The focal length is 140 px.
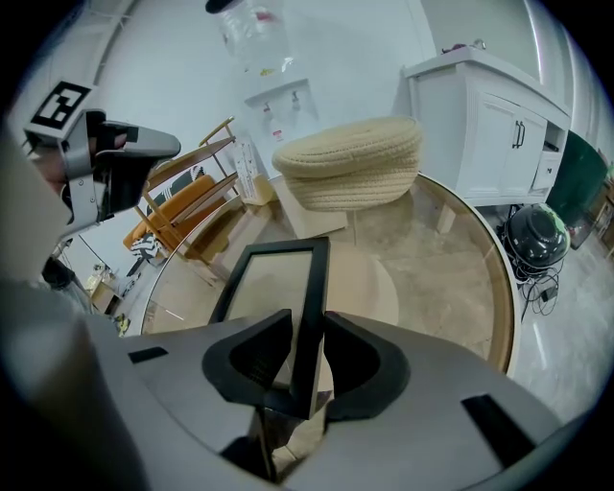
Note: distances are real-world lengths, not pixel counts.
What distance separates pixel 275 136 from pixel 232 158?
67.8 centimetres

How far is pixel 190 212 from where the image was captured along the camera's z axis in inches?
20.19

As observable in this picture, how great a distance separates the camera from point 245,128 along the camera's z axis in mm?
800

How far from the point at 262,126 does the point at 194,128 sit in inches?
35.70

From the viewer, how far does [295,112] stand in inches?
17.17

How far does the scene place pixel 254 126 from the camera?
0.448m

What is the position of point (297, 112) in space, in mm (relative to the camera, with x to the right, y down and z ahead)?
(-41, -480, 436)

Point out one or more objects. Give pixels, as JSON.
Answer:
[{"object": "straw hat", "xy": [351, 162]}]

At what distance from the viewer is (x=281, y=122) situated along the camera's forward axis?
0.458m

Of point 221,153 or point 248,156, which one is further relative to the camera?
point 221,153

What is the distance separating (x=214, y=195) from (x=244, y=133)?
55.4 centimetres

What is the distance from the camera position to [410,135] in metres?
0.119

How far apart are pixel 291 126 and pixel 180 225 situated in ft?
1.991

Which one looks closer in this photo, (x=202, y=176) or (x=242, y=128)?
(x=242, y=128)

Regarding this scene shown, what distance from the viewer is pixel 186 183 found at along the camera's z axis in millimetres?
1073

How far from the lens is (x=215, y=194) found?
63.3 centimetres

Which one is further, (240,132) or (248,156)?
(240,132)

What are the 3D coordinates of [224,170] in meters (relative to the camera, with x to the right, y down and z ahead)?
(-0.671, -0.562, 0.986)
